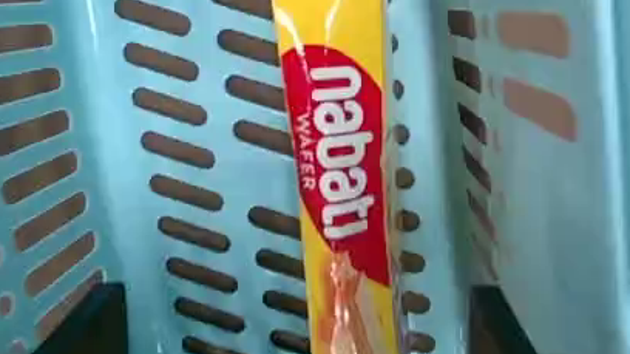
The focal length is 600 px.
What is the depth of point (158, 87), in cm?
28.8
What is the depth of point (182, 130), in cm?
29.1
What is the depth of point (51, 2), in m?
0.266
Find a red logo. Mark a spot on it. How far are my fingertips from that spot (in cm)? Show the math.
Where the fingertips would meet: pixel (301, 296), depth ≈ 15.6 cm
Red logo: pixel (335, 101), depth ≈ 18.6 cm
Ahead = object depth − fingertip depth = 18.6 − 15.6 = 3.0 cm
Right of the fingertips ≈ 0.9 cm
Down from the fingertips ≈ -5.1 cm
Total distance = √(ahead² + right² + down²) = √(3.0² + 0.9² + (-5.1)²) = 6.0 cm
